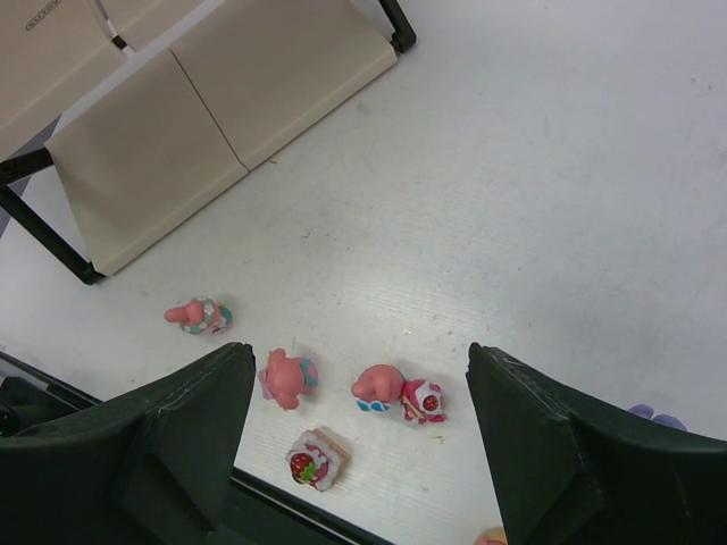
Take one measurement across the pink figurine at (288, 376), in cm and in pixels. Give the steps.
Actual size ~ 4.6 cm
Edges: (275, 400), (299, 358)
Apparent size = sqrt((299 - 275)**2 + (400 - 358)**2) = 48 px
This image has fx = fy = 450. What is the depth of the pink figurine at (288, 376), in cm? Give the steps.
Depth = focal length * actual size / apparent size = 450 * 4.6 / 48 = 43.1 cm
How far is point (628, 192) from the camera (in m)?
0.441
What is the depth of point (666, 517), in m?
0.055
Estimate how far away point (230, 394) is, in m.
0.121
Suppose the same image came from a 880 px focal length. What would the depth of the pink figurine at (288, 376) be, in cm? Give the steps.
Depth = focal length * actual size / apparent size = 880 * 4.6 / 48 = 84.3 cm
